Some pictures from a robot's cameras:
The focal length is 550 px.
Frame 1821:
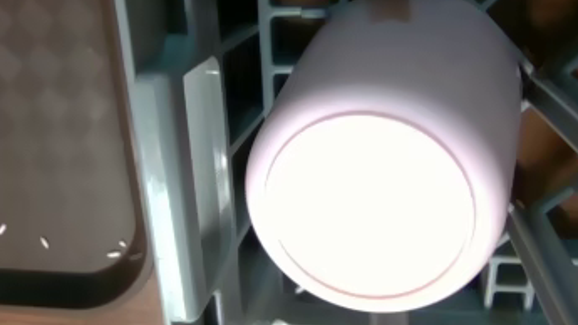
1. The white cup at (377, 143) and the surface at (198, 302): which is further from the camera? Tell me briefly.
The surface at (198, 302) sits farther back.
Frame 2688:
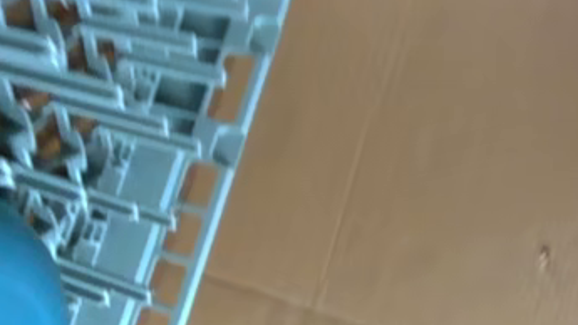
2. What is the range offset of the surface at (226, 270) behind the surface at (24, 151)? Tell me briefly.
Around 0.28 m, I think.
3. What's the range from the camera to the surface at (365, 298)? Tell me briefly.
Somewhere near 0.54 m.
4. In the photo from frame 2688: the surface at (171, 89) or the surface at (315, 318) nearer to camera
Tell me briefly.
Pretty sure it's the surface at (171, 89).
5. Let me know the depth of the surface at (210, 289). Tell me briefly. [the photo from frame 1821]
It's roughly 0.15 m from the lens.
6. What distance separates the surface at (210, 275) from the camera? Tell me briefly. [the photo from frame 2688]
Approximately 0.58 m.
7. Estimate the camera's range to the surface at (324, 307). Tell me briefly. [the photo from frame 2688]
Approximately 0.55 m.
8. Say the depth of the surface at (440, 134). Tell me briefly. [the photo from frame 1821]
Approximately 0.11 m.
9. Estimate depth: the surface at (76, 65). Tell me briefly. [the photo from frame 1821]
I'd say 0.22 m.
